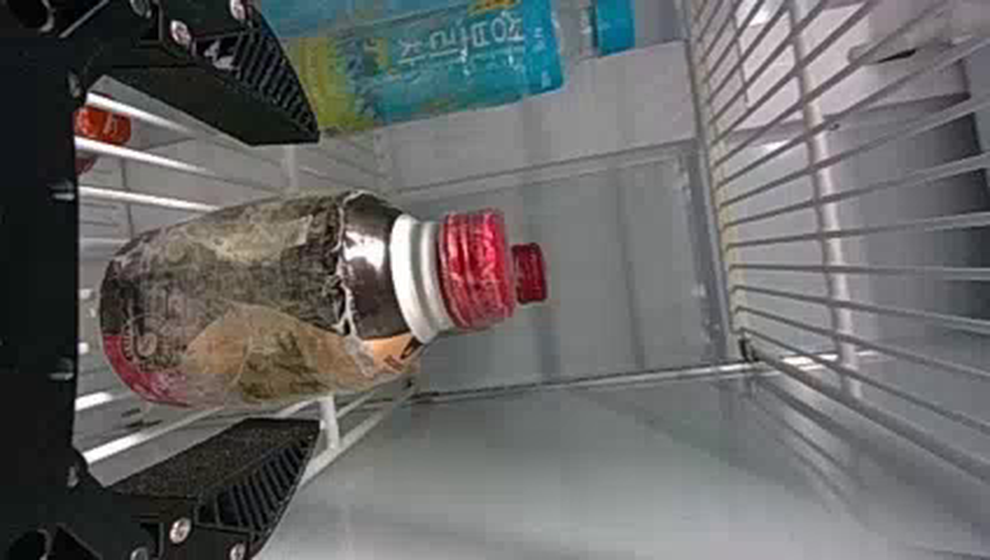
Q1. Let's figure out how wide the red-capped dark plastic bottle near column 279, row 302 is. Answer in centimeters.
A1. Approx. 6.2 cm.

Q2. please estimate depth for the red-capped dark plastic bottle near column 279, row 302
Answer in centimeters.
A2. Approx. 14.6 cm.

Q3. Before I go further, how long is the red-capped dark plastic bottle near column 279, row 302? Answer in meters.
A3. Approx. 0.212 m.

